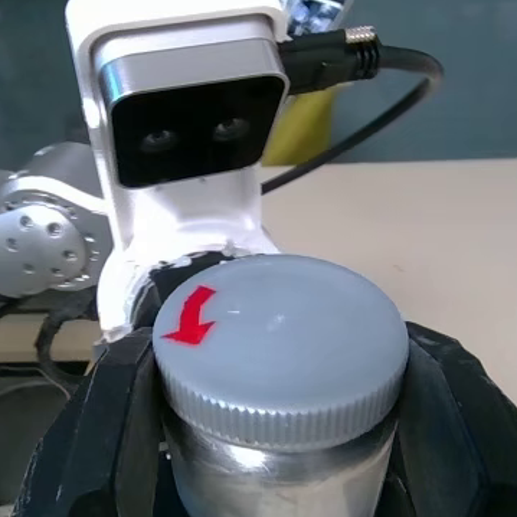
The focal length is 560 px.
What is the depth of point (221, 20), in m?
0.135
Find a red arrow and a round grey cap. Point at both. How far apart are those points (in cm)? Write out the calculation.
Red arrow: pixel (192, 331), depth ≈ 11.9 cm
Round grey cap: pixel (282, 350), depth ≈ 11.4 cm
Difference in the image plane ≈ 1.9 cm
Depth difference = 11.9 − 11.4 = 0.5 cm
Distance = √(difference in the image plane² + depth difference²) = √(1.9² + 0.5²) = 2.0 cm
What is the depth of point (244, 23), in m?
0.136
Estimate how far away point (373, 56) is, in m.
0.163
